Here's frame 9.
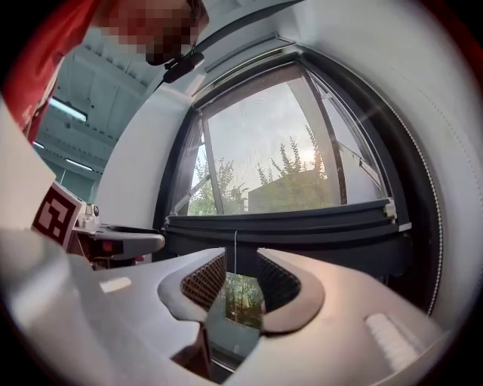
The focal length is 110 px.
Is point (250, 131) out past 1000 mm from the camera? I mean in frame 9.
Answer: No
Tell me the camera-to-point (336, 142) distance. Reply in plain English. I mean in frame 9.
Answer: Depth: 366 mm.
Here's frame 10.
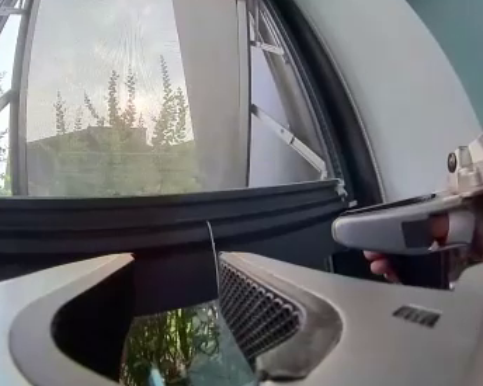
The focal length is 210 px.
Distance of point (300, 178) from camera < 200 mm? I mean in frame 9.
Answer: No
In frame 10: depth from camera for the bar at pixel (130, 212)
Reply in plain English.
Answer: 208 mm from the camera.
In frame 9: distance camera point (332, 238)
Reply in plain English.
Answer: 151 mm or so.
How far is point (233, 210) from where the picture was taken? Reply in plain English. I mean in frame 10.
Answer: Looks like 280 mm.
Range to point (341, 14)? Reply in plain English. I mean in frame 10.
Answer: About 418 mm.
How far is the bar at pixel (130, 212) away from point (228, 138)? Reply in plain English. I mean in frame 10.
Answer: It's about 519 mm.
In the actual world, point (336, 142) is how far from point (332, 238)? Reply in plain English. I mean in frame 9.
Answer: My estimate is 429 mm.
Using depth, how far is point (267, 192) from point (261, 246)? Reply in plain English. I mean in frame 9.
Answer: 394 mm
